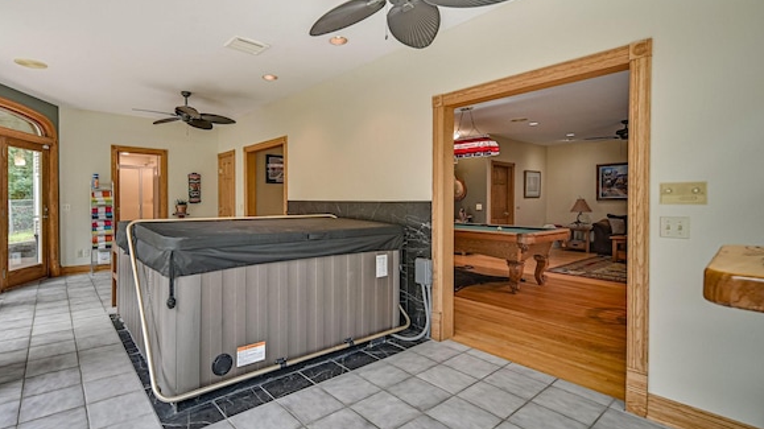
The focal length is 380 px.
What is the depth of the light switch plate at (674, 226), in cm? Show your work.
Endpoints: (659, 228), (690, 228)
Actual span ≈ 17.0 cm
Apparent span = 690 − 659 = 31 px
Depth = focal length × actual span ÷ apparent span = 380 × 17.0 ÷ 31 = 208.4 cm
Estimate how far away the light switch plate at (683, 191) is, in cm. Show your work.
Endpoints: (659, 193), (707, 193)
Actual span ≈ 26.3 cm
Apparent span = 707 − 659 = 48 px
Depth = focal length × actual span ÷ apparent span = 380 × 26.3 ÷ 48 = 208.2 cm
